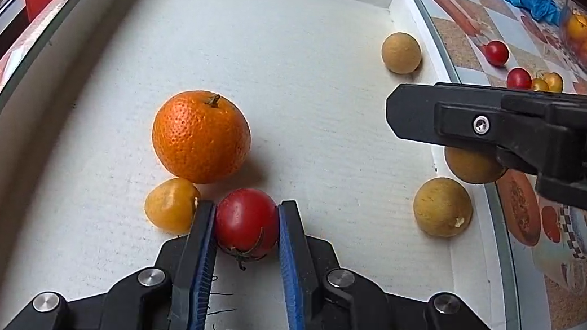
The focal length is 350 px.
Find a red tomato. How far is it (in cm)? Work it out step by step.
Position in the image: (245, 223)
Edges: (246, 188), (246, 258)
Apparent size = 258 − 188 = 70 px
True size ≈ 2.3 cm
Depth = focal length × true size ÷ apparent size = 350 × 2.3 ÷ 70 = 11.5 cm
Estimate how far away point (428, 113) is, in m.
0.100
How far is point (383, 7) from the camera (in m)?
0.258
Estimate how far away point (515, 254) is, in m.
0.138
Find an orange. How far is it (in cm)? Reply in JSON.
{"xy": [200, 135], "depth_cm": 11.8}
